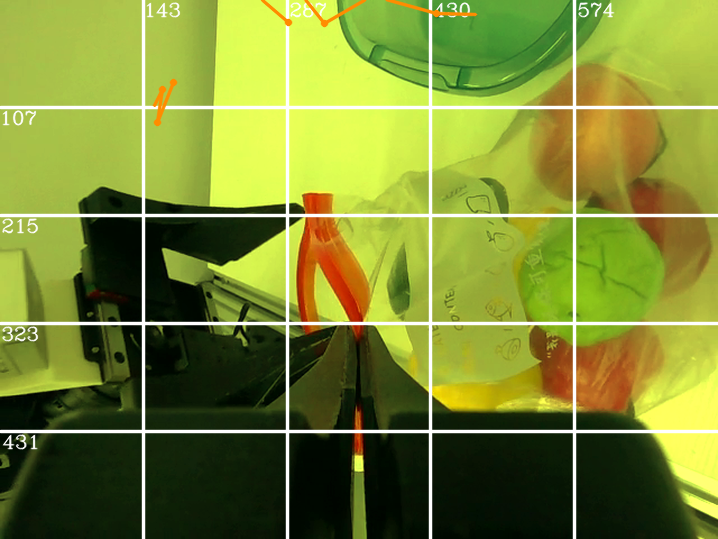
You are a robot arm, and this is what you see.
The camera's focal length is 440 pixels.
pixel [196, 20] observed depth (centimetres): 76
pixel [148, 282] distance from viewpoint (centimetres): 25
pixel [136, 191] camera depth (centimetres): 75
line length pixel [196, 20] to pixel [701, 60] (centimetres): 76
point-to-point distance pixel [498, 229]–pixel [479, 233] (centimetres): 1
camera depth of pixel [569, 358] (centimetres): 25
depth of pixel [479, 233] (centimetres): 22
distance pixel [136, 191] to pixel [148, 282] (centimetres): 59
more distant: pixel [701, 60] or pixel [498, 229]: pixel [701, 60]
